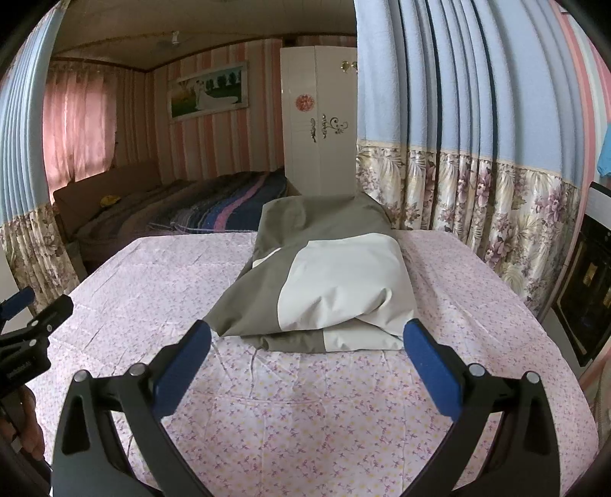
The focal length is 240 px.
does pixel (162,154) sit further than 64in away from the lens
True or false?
true

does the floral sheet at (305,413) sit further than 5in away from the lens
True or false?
true

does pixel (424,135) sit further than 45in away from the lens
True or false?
false

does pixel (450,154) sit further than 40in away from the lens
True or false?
false

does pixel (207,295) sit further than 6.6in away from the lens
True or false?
true

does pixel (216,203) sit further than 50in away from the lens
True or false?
true

